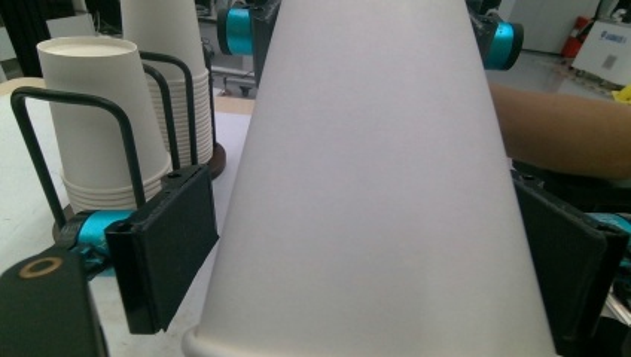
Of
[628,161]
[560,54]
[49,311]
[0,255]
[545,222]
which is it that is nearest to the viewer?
[49,311]

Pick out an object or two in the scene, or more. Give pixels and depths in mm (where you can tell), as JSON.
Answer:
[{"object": "black wire holder", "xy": [130, 145]}, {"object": "cup", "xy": [365, 186], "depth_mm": 57}]

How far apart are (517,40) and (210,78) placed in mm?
302

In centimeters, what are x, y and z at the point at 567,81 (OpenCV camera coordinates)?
(280.2, -108.5, 356.1)

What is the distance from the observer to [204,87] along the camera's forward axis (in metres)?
0.32

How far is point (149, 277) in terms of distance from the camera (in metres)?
0.07

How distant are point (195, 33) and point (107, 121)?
13.4 centimetres

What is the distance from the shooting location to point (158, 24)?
10.45 inches

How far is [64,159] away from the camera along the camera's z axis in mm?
221

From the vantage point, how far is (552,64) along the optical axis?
4.27 meters

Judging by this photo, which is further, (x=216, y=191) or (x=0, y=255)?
(x=216, y=191)

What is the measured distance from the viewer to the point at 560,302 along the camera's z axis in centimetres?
6.8

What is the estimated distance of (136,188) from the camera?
222 mm

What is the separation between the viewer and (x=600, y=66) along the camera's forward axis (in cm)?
352.7

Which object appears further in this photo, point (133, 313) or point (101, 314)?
point (101, 314)

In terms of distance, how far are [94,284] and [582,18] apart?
221.05 inches

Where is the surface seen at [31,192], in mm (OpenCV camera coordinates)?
(-266, 13, 300)

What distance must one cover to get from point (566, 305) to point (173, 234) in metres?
0.09
